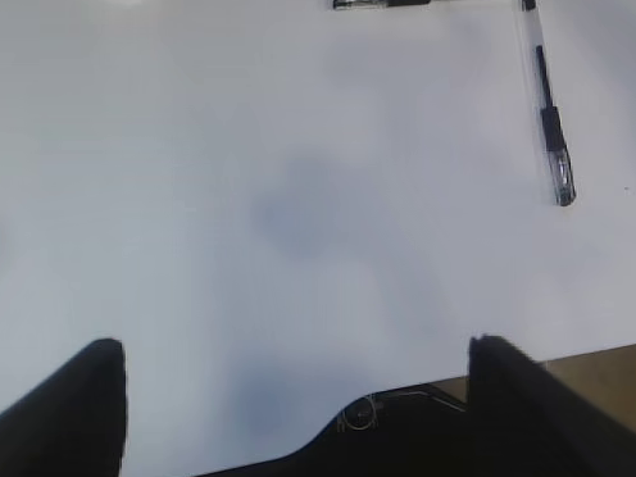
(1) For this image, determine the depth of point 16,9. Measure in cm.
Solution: 35.7 cm.
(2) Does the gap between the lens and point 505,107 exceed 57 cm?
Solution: No.
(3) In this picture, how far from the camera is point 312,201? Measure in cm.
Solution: 38.5 cm.
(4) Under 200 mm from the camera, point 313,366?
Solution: No.
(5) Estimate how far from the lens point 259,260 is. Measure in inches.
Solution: 14.6 in.
